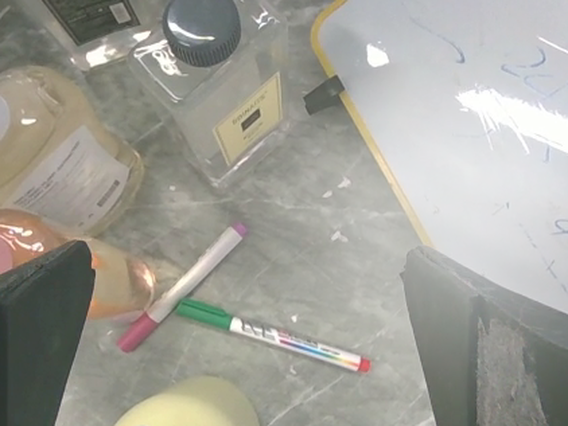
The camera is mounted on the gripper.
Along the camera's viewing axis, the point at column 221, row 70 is 9.8 inches out.
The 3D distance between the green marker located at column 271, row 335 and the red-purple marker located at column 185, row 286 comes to 2.8 inches.
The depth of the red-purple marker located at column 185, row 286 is 15.0 inches.
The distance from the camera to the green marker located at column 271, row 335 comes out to 14.7 inches.
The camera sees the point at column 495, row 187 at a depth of 13.5 inches.
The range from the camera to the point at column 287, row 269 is 15.4 inches.
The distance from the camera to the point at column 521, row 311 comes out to 3.8 inches.
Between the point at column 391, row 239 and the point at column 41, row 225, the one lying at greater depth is the point at column 391, row 239.
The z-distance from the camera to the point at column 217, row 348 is 15.0 inches.
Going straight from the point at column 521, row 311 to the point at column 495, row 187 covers 10.4 inches.
